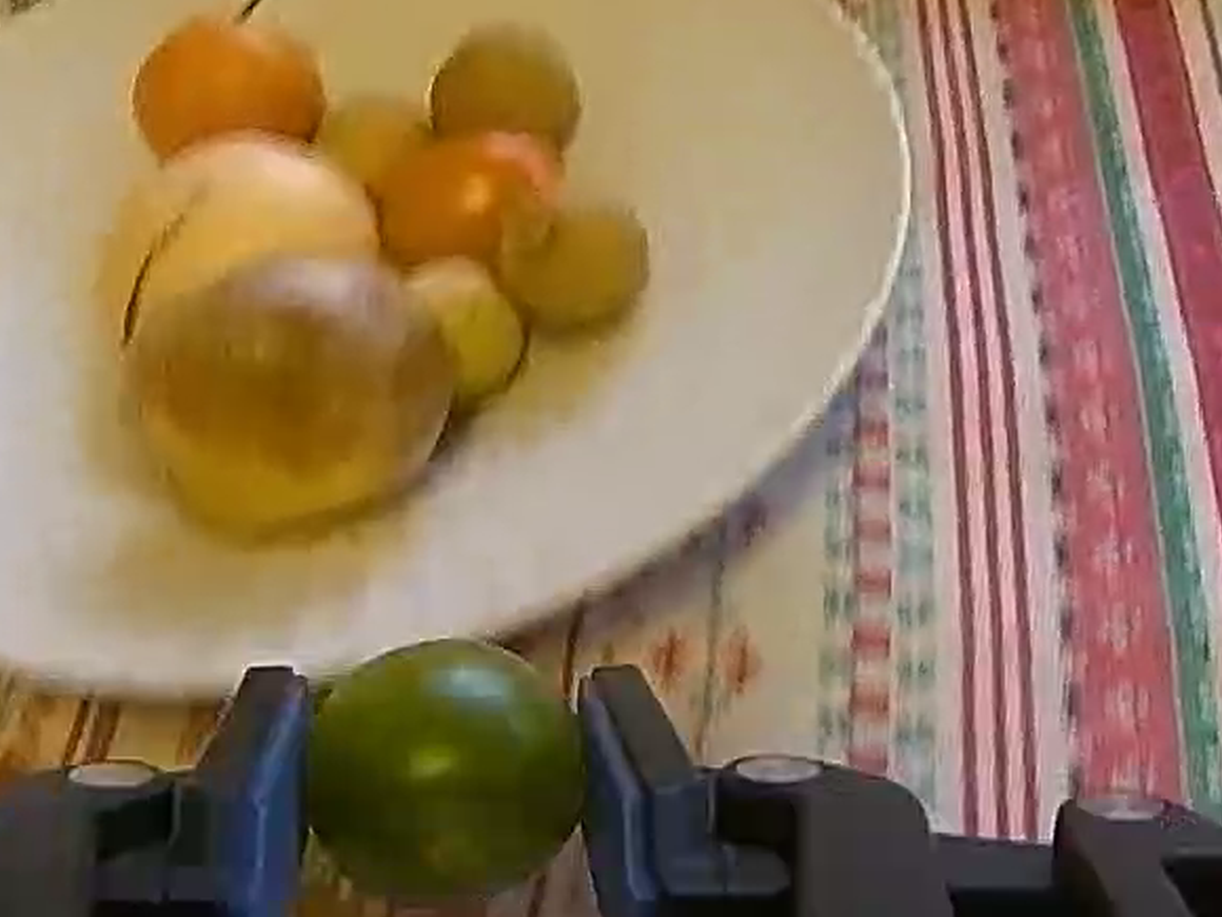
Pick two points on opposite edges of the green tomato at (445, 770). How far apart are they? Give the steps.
Physical size ≈ 2.3 cm
Edges: (445, 641), (445, 899)
Size in pixels = 899 − 641 = 258 px
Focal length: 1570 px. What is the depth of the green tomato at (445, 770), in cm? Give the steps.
Depth = focal length × physical size ÷ size in pixels = 1570 × 2.3 ÷ 258 = 14.0 cm
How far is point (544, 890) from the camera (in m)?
0.219
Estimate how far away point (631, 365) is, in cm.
26.3
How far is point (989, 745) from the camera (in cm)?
22.3
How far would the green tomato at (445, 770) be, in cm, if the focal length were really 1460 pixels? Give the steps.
Depth = focal length × physical size ÷ size in pixels = 1460 × 2.3 ÷ 258 = 13.0 cm
